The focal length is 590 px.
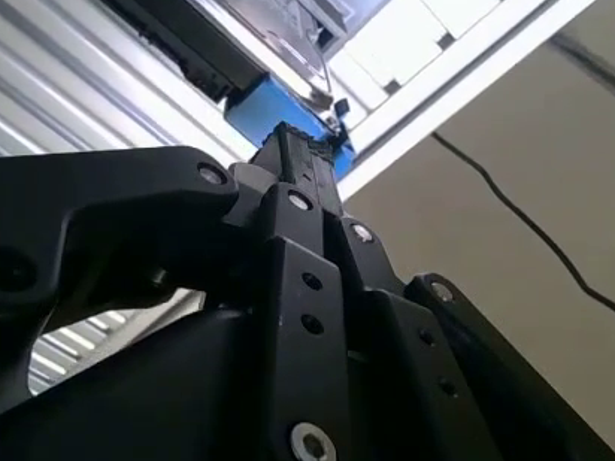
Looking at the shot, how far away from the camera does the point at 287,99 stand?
0.580 feet

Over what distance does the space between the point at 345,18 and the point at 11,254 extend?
0.27 meters

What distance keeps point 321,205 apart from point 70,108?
0.26 meters

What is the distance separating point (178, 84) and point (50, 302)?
284 millimetres

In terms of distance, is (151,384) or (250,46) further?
(250,46)

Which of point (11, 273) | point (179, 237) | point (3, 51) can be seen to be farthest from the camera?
point (3, 51)

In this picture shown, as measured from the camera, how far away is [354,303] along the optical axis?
108 millimetres

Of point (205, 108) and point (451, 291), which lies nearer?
point (451, 291)

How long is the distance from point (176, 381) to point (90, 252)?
0.03m

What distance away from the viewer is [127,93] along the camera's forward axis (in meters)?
0.34

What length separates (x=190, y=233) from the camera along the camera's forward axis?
0.11 metres

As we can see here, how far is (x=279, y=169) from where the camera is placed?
0.469ft

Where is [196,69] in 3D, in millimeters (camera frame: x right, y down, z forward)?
(-33, -48, 173)

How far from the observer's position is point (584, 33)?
61.3cm

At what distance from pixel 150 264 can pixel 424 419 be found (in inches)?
2.10

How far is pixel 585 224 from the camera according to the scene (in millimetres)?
777

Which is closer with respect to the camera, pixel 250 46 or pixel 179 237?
pixel 179 237

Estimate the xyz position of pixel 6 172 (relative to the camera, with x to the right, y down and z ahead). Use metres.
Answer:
(-0.044, -0.008, 0.083)

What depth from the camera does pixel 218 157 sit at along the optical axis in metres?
0.36

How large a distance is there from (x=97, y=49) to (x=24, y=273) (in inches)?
11.04

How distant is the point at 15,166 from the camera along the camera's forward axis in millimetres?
85

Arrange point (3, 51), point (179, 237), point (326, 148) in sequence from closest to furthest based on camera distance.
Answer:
point (179, 237), point (326, 148), point (3, 51)

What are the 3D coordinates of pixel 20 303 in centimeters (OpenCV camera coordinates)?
(-3.3, 0.8, 6.7)
